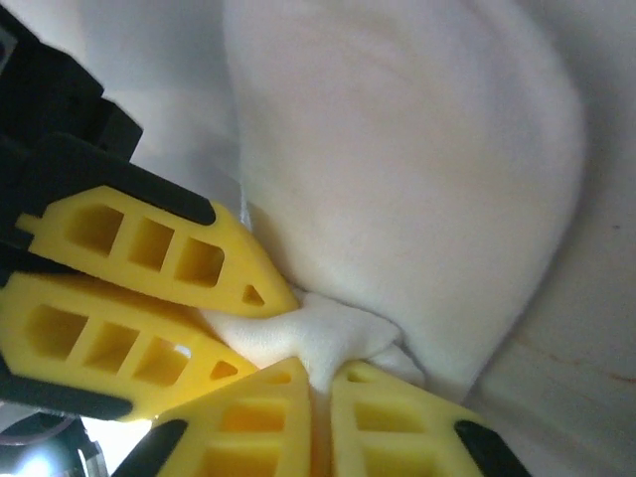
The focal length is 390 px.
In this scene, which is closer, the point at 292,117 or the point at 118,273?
the point at 118,273

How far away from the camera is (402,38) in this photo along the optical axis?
8.0cm

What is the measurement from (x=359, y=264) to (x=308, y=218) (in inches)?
0.88

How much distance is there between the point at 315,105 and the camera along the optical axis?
10.3 cm

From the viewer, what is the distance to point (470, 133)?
0.246 ft

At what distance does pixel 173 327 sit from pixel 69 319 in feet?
0.078

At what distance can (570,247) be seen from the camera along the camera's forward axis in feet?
0.221

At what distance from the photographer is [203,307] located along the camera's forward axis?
9.5 cm

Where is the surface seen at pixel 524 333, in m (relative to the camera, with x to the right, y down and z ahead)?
(0.042, 0.019, 0.078)

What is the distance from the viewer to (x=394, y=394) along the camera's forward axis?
0.237 ft

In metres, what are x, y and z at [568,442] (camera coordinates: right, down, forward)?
(0.050, 0.041, 0.077)

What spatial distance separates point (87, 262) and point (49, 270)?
12 millimetres

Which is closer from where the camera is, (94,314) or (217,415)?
(217,415)

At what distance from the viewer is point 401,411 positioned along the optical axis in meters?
0.071

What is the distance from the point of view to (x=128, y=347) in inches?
3.75

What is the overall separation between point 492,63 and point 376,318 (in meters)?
0.058

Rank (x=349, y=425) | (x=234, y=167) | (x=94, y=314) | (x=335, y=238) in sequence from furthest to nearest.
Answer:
(x=234, y=167), (x=335, y=238), (x=94, y=314), (x=349, y=425)
